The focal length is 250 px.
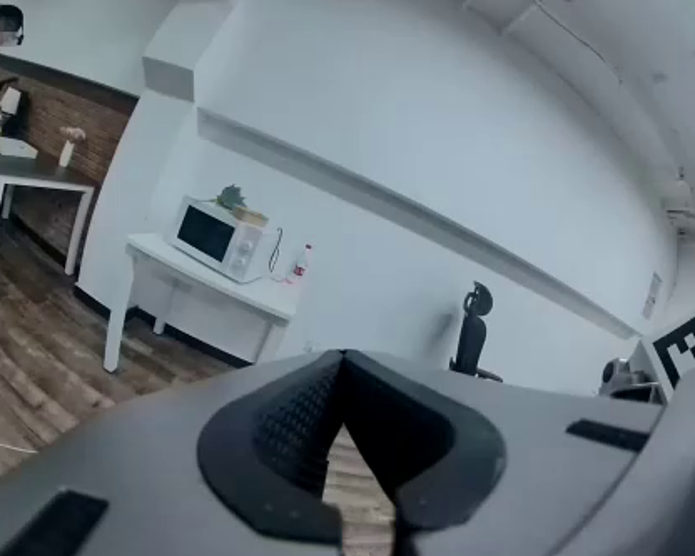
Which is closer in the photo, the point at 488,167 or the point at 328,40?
the point at 328,40

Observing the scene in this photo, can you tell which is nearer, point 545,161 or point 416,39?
point 416,39

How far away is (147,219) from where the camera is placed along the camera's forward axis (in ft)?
3.848

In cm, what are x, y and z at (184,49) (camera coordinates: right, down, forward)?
(-87.8, -116.8, 84.2)

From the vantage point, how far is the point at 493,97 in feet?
4.223

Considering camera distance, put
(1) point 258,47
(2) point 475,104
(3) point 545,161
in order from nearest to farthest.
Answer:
(1) point 258,47 < (2) point 475,104 < (3) point 545,161

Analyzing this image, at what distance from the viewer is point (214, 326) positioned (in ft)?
4.965

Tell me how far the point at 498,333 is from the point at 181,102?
262.2 cm

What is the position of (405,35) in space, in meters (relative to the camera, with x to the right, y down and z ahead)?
(0.383, -1.518, 1.129)

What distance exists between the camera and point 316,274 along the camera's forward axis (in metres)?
1.515

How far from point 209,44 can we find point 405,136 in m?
1.212

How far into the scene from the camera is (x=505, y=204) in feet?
4.736

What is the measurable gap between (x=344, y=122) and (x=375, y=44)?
59.5 cm

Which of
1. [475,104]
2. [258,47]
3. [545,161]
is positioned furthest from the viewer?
[545,161]

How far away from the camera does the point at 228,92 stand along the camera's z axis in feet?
3.586

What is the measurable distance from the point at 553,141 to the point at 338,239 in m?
1.804

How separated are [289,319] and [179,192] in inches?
42.38

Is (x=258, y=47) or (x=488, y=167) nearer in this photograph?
(x=258, y=47)

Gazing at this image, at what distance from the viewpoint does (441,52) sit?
1180 millimetres

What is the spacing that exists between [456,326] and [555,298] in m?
0.973

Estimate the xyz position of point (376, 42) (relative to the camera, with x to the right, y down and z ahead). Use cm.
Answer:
(18.9, -142.3, 112.2)

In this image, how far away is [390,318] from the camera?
64.66 inches

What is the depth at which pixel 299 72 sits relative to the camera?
1119 mm
